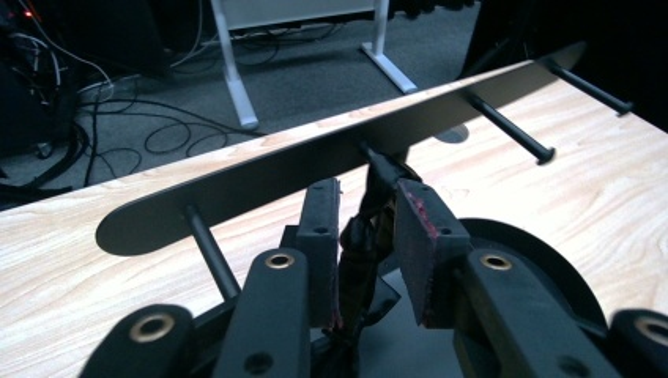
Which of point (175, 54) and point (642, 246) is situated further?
point (175, 54)

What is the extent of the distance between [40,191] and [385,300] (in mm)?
1401

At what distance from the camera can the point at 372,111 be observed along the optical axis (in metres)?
0.449

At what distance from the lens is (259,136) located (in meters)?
1.394

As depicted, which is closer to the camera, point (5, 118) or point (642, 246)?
point (642, 246)

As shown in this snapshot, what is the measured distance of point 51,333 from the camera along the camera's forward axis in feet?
0.864

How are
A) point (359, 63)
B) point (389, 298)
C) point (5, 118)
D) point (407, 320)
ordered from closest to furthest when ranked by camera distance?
point (389, 298)
point (407, 320)
point (5, 118)
point (359, 63)

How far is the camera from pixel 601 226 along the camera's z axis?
1.101 ft

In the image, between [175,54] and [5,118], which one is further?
[175,54]

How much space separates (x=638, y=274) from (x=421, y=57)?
1714 mm

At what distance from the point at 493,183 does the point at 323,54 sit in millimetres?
1632

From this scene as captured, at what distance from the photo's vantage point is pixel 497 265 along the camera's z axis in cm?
6.7

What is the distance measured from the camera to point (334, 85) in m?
1.634

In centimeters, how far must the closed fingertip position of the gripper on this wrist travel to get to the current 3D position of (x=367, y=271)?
2.2

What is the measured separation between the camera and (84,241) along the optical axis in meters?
0.316

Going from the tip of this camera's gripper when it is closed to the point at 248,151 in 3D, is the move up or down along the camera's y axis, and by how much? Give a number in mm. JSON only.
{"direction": "up", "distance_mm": 51}

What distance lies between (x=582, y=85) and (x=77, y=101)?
1868mm

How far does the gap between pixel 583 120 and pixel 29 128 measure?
1.581 m

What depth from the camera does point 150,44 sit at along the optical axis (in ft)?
4.333

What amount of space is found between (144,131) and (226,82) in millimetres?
453

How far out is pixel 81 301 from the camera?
0.279m

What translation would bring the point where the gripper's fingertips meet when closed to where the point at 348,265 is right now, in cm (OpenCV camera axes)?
(-0.5, 1.8, 0.3)

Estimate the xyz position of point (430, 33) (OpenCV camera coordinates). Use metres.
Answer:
(0.565, -0.912, 1.996)

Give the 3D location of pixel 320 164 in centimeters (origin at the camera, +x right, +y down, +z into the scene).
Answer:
(-0.4, -0.8, 11.0)

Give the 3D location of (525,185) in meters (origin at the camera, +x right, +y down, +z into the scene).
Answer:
(0.207, -0.005, 0.369)

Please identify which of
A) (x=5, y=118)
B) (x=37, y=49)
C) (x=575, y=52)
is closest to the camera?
(x=575, y=52)

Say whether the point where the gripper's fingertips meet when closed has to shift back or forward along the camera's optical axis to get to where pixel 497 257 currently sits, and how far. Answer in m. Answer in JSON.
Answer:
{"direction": "back", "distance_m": 0.045}
